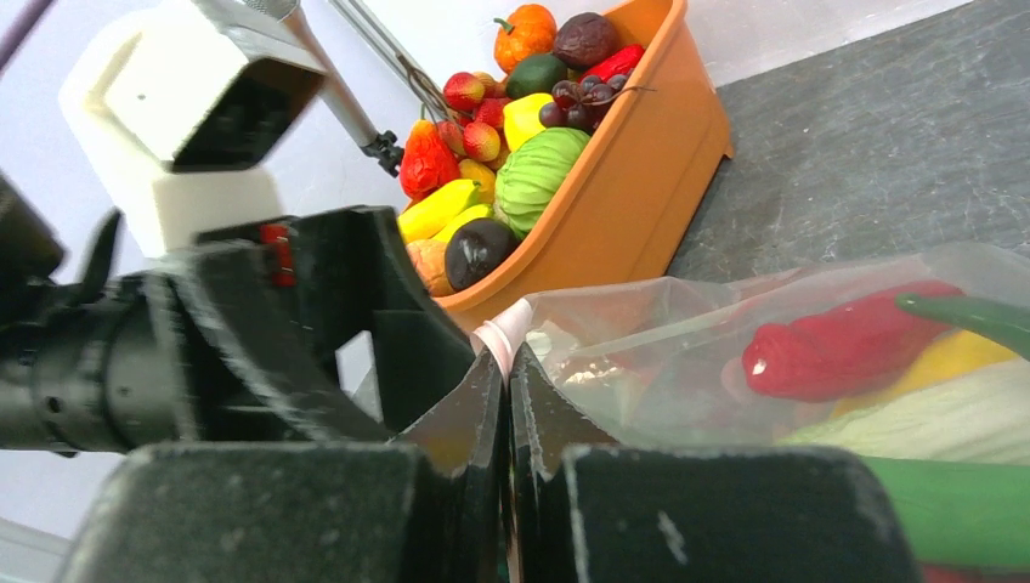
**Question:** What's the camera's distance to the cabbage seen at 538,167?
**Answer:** 15.4 in.

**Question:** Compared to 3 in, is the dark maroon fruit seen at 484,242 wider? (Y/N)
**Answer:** N.

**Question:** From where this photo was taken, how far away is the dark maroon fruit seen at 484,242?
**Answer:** 15.0 in.

